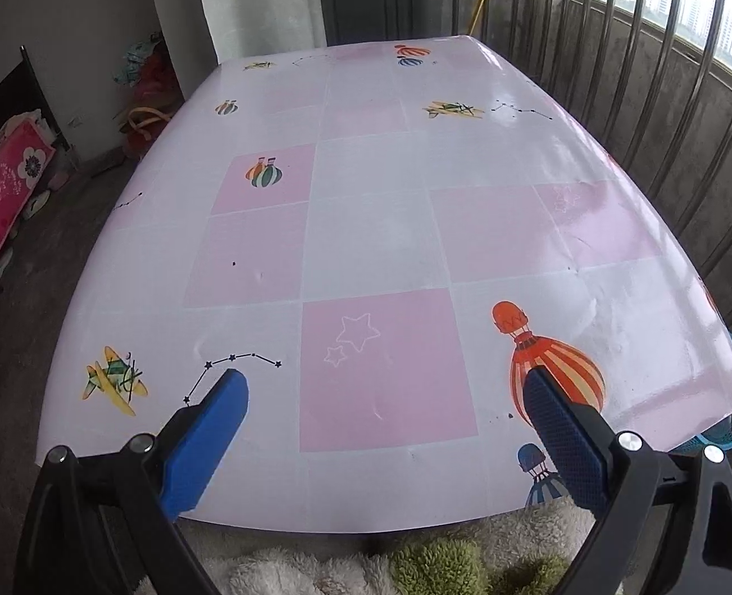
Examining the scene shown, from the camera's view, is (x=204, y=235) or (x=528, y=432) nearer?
(x=528, y=432)

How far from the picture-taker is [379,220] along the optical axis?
26.7 centimetres

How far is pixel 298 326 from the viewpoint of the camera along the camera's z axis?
0.722 feet

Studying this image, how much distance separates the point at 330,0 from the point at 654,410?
3.754ft

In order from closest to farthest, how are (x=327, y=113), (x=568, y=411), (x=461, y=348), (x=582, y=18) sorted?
(x=568, y=411) < (x=461, y=348) < (x=327, y=113) < (x=582, y=18)

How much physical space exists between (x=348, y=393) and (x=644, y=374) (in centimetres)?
19.3

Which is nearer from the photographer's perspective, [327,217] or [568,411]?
[568,411]

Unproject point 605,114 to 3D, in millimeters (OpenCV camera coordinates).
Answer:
(851, -645, 886)

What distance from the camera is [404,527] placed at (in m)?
0.148

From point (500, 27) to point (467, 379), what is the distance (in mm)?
1828

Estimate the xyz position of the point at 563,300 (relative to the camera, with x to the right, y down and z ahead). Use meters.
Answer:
(0.135, 0.004, 0.210)

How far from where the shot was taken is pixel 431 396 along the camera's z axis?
0.187 metres

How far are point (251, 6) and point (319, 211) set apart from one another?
0.802 metres

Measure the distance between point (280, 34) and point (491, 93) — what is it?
0.679 meters

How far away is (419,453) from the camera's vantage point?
0.170 meters

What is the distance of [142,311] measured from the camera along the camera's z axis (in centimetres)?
23.6

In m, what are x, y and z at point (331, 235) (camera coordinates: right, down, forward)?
(-0.026, -0.047, 0.263)

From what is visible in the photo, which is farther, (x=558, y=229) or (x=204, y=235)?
(x=204, y=235)

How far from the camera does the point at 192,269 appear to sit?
0.256 m

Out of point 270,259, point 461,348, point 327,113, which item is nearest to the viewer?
point 461,348

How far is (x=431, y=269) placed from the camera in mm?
236

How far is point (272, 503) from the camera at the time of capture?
0.522 ft

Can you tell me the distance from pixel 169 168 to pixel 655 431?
1.721 feet
